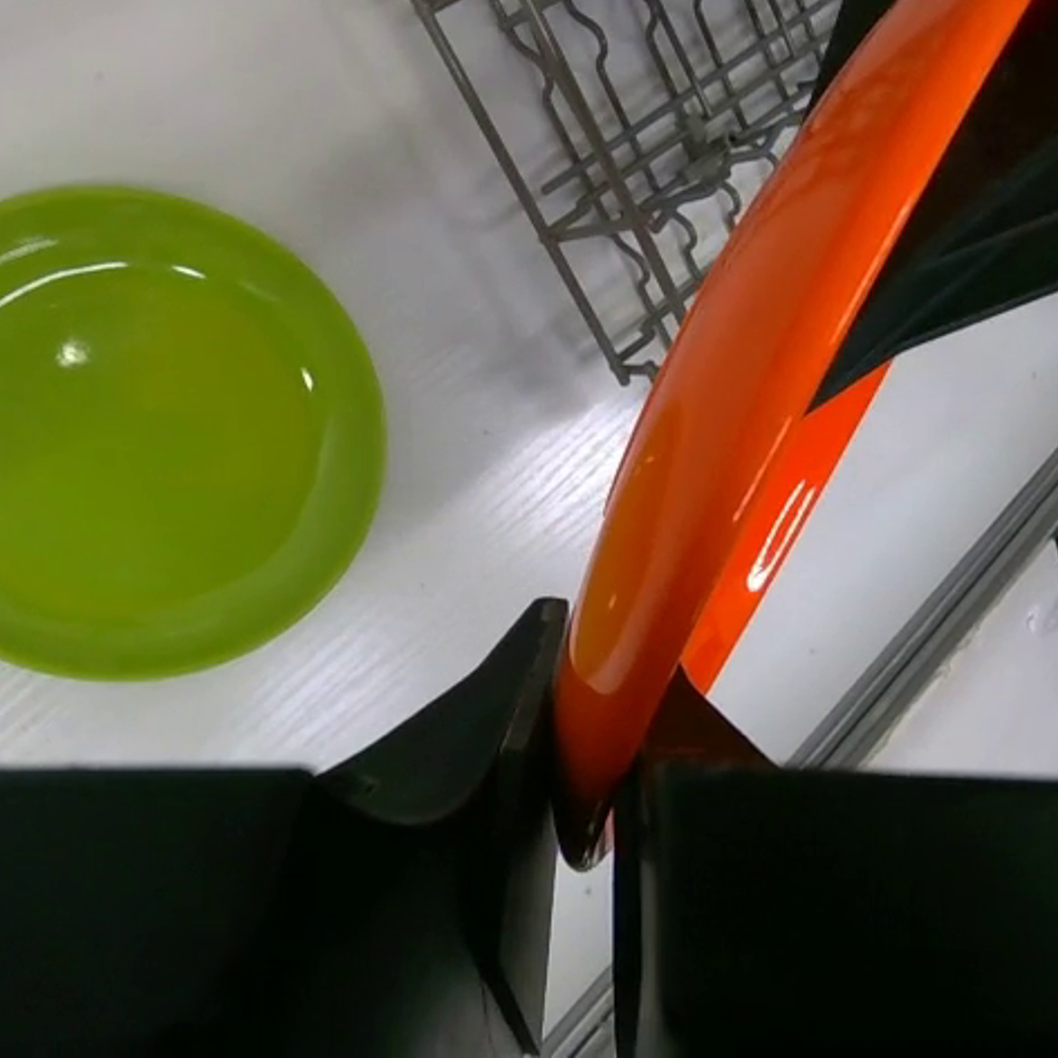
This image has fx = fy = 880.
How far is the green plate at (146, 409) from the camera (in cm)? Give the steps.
Real size ≈ 15.1 cm
Edges: (144, 191), (144, 675)
Size in pixels = 675 - 191 = 484 px
Depth = focal length * real size / size in pixels = 880 * 15.1 / 484 = 27.5 cm
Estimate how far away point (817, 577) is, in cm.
47.6
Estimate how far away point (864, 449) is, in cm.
48.1
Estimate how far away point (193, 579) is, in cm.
29.3
